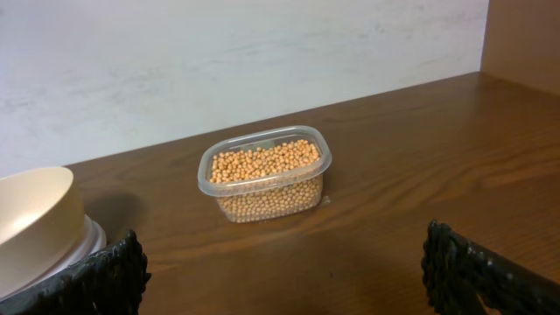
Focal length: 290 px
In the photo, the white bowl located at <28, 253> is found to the left of the gripper.
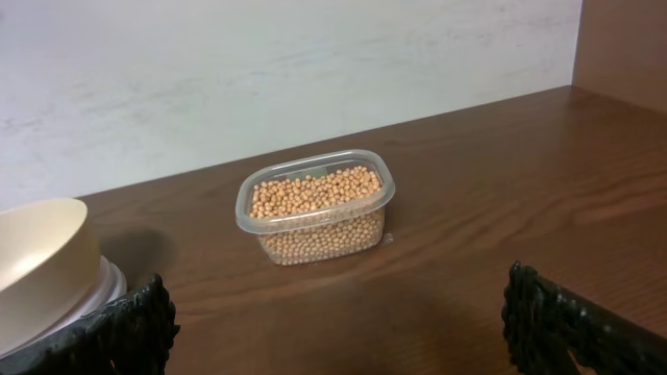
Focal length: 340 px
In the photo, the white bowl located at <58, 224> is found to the left of the gripper.
